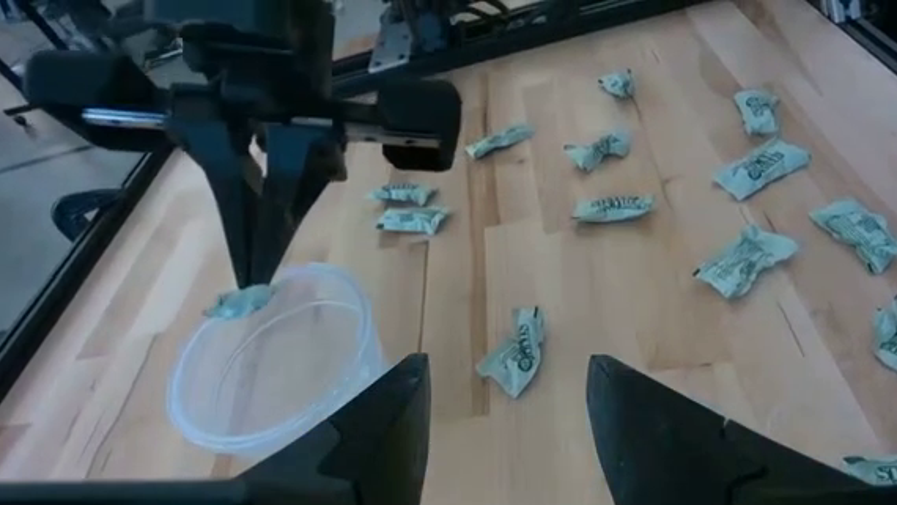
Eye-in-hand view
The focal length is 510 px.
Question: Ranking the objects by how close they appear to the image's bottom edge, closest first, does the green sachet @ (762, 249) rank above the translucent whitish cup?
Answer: no

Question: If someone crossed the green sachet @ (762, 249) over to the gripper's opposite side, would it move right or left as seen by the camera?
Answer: left

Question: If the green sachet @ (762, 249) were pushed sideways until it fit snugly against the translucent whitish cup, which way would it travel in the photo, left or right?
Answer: left

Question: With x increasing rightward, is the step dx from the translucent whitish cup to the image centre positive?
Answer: yes

